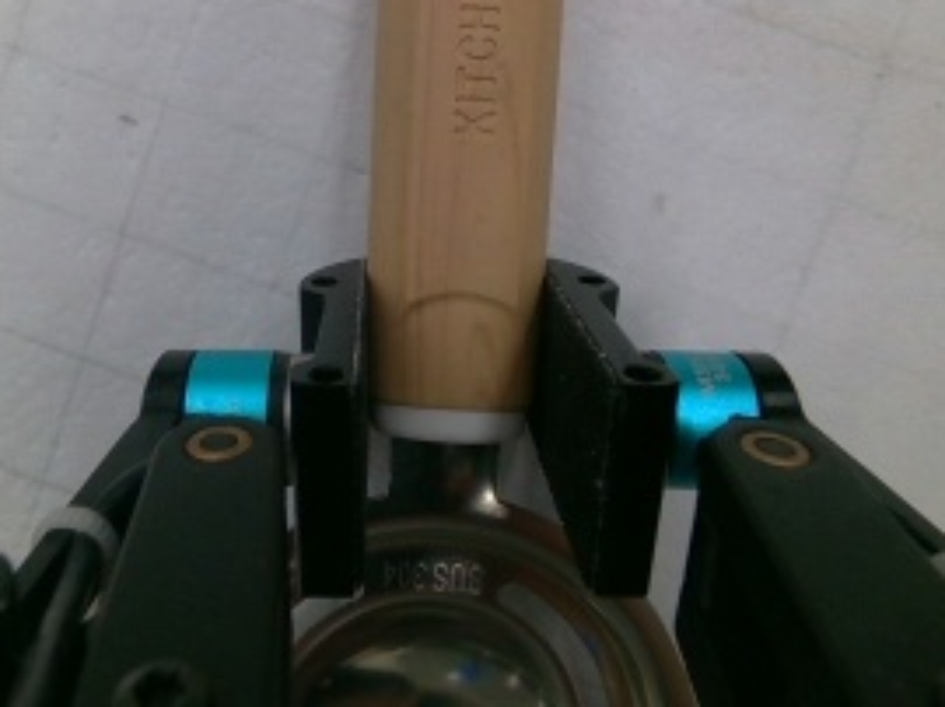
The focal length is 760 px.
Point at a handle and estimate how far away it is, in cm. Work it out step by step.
Location: (470, 92)
Opposite edges: (374, 134), (552, 144)
Apparent size = √((552 - 374)² + (144 - 134)²) = 178 px
Actual size ≈ 1.9 cm
Depth = focal length × actual size / apparent size = 760 × 1.9 / 178 = 8.1 cm
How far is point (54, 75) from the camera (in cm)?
10.9
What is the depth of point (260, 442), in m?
0.069
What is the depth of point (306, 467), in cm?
7.3
